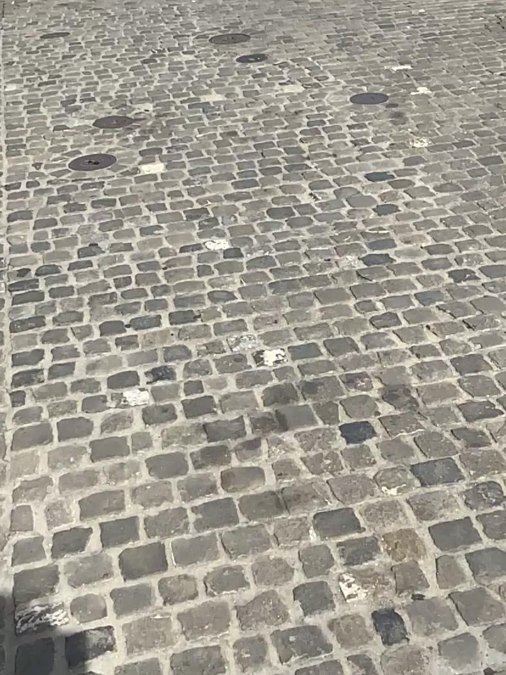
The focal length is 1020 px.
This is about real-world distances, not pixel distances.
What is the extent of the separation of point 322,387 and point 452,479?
486 mm

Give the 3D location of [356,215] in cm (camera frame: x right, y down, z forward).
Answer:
(37, -44, 364)

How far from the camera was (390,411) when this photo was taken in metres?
2.58

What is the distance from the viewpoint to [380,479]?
236 centimetres

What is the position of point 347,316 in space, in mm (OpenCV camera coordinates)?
(279, -64, 3016)

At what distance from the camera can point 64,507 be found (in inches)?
92.2

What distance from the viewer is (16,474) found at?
2.46 meters

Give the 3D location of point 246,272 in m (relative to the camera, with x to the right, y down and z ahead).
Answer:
(-0.02, -0.21, 3.31)

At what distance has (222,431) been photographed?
2.56 meters

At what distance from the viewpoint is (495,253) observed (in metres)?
3.30

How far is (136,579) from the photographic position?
213cm

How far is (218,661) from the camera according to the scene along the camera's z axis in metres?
1.93

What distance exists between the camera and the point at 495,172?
3895 mm
